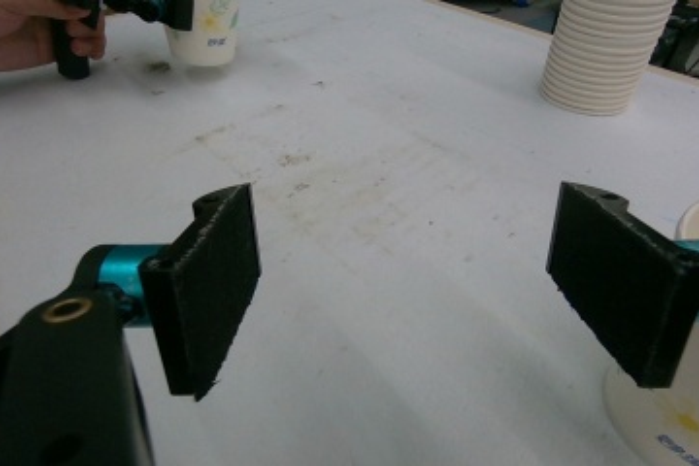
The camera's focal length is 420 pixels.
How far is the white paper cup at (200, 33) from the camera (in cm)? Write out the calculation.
True size ≈ 5.4 cm
Edges: (166, 33), (235, 33)
Size in pixels = 235 − 166 = 69 px
Depth = focal length × true size / size in pixels = 420 × 5.4 / 69 = 32.9 cm
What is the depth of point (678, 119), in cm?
32.5
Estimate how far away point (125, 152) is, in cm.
29.0
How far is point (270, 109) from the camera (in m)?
0.333
